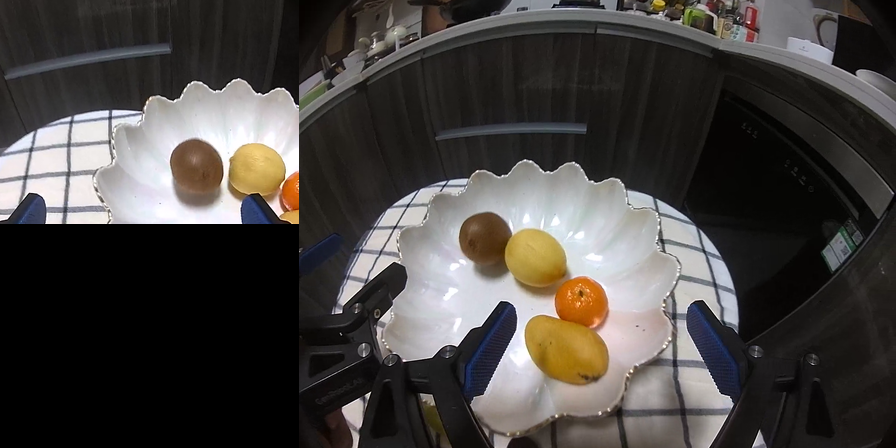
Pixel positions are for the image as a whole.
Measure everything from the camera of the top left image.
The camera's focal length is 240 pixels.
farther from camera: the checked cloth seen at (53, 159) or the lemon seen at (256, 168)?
the checked cloth
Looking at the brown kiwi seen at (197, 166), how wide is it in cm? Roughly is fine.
5 cm
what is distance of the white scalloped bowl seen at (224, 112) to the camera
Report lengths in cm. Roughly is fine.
30 cm
